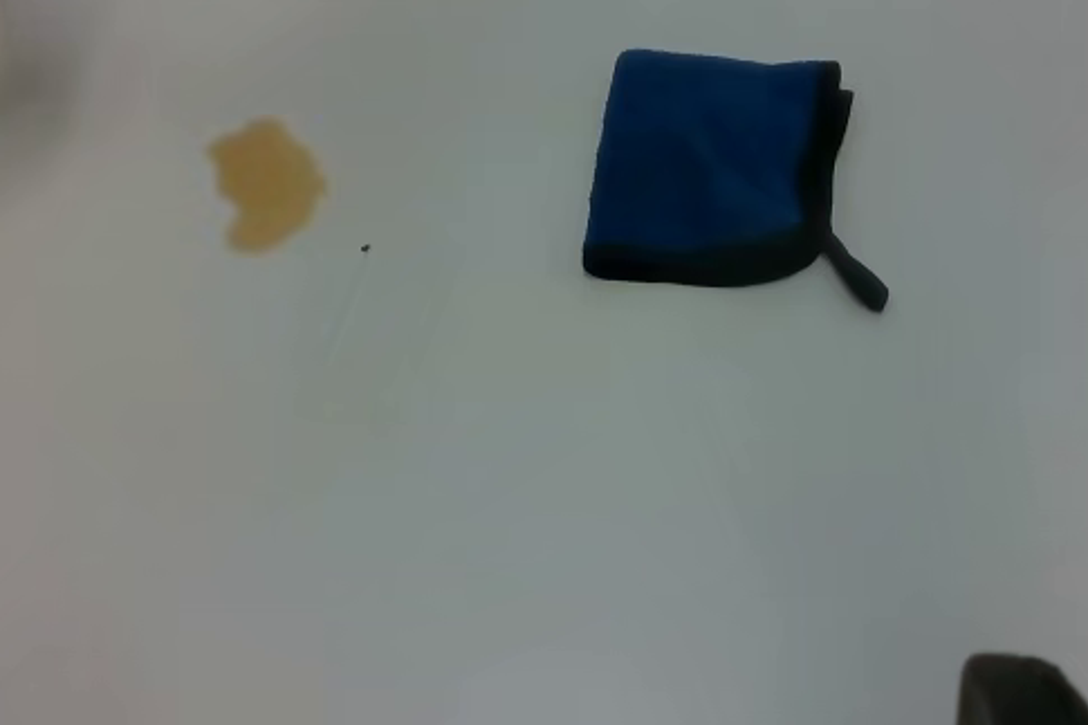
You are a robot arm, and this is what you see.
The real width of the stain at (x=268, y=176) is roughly 42mm.
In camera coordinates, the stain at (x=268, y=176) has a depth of 618mm.
